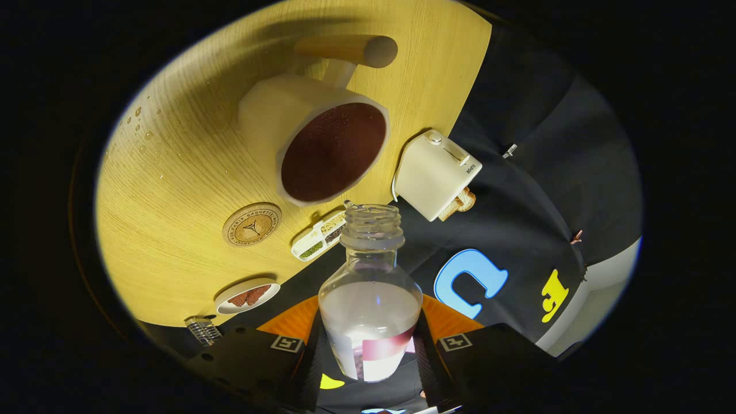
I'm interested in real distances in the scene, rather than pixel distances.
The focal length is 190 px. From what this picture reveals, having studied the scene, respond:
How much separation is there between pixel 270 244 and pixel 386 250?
10.79 inches

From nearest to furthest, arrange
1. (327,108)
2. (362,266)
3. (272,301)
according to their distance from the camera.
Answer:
(327,108) < (362,266) < (272,301)

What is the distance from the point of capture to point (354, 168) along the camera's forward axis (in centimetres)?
13.6

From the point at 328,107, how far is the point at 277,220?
23.2 centimetres

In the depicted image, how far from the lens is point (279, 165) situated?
82 millimetres

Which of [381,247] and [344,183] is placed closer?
[381,247]

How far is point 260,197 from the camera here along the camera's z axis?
0.654 ft

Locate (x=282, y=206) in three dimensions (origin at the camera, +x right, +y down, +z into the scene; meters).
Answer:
(-0.129, -0.013, 0.248)

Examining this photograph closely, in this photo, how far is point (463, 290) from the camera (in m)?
0.607

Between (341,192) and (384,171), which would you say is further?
(384,171)

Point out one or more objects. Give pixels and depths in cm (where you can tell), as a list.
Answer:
- round cork coaster [252,224]: 21.5 cm
- round table [172,190]
- small white spice tray [319,234]: 37.5 cm
- wooden cylinder [351,50]
- cup [322,144]
- small plate [248,296]: 32.1 cm

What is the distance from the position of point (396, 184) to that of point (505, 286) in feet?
2.247

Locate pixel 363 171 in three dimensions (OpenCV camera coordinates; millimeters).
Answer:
(-7, -36, 135)

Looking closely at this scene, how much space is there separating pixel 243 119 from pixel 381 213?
12.9cm

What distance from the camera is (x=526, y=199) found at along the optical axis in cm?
74.5

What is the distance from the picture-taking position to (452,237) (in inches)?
26.74

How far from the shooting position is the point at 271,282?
13.51 inches

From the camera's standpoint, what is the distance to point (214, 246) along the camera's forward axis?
0.594ft
